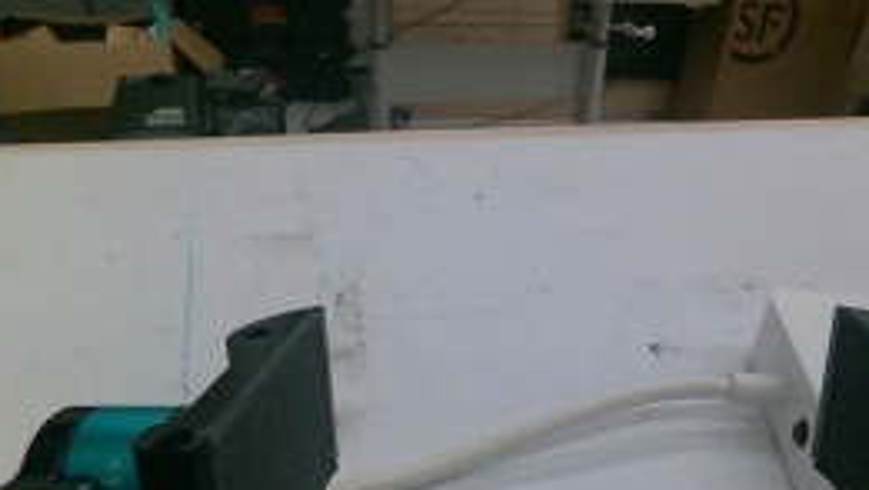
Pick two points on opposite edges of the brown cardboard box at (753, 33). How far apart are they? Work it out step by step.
True size: about 61.0 cm
Endpoints: (690, 33), (857, 33)
Apparent size = 857 - 690 = 167 px
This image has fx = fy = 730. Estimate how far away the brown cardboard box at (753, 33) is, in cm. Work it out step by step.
Distance = focal length * true size / apparent size = 730 * 61.0 / 167 = 266.6 cm
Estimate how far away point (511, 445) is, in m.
0.221
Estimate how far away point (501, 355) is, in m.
0.272
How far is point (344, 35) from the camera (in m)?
2.587
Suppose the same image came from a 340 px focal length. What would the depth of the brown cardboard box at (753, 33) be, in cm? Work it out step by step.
Distance = focal length * true size / apparent size = 340 * 61.0 / 167 = 124.2 cm
